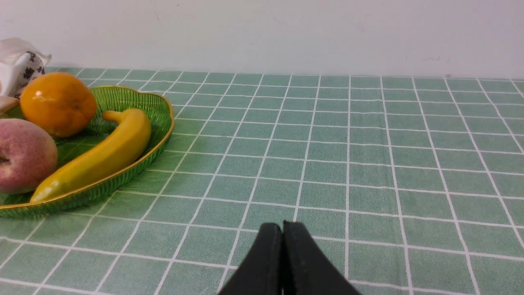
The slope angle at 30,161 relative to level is 72 degrees.
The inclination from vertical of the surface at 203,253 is 90 degrees.
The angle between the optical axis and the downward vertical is 56 degrees.
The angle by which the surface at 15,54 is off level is 17 degrees.
